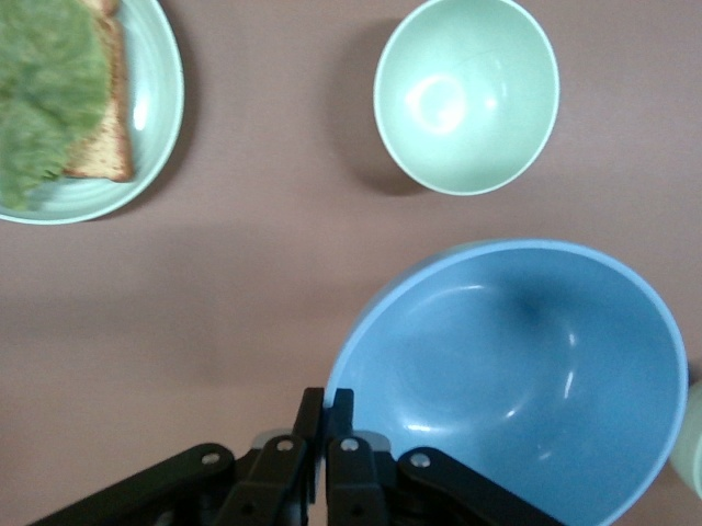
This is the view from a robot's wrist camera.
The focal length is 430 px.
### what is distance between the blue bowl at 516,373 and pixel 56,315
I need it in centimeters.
35.0 cm

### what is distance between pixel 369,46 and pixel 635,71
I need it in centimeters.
23.5 cm

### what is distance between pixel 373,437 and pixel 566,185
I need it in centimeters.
33.5 cm

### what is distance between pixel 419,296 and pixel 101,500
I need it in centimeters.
12.6 cm

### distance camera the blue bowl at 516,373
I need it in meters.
0.191 m

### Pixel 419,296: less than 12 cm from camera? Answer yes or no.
No

